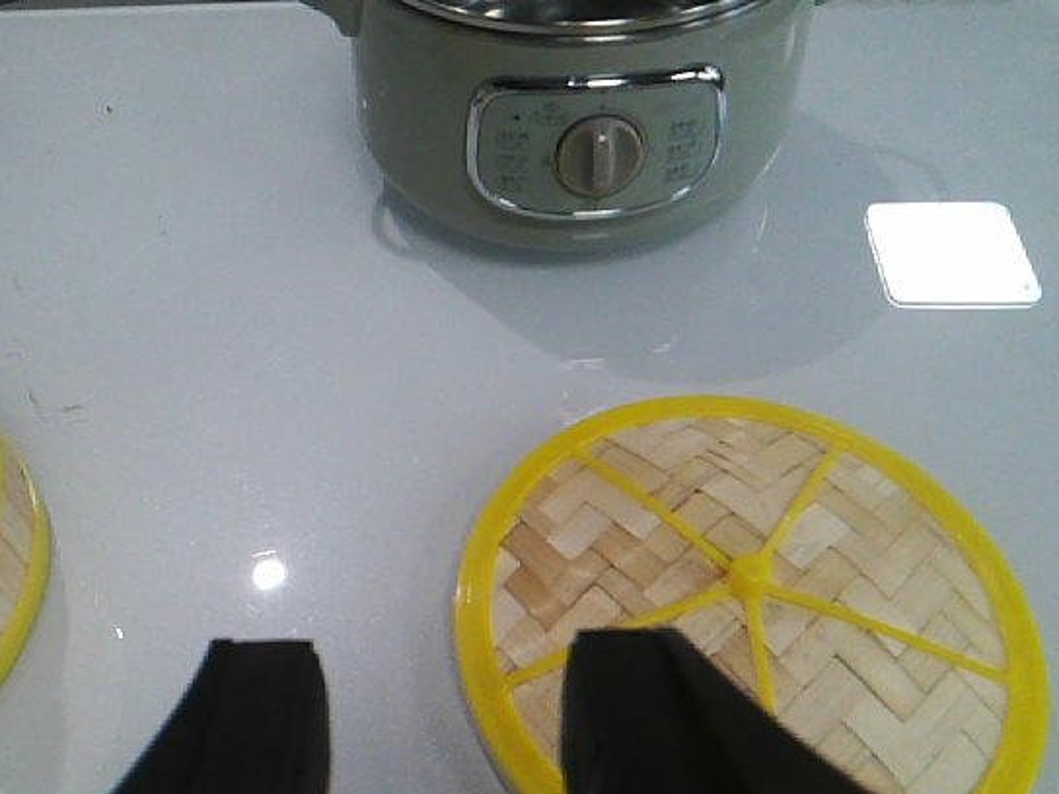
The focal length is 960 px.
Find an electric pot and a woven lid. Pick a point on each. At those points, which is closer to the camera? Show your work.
Electric pot: at (549, 125), depth: about 44.2 cm
Woven lid: at (744, 524), depth: about 38.3 cm
Compare the depths: 38.3 < 44.2
Closer to the camera: woven lid
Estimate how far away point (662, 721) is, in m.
0.098
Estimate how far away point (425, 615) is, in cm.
40.9
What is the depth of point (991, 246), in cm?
51.9
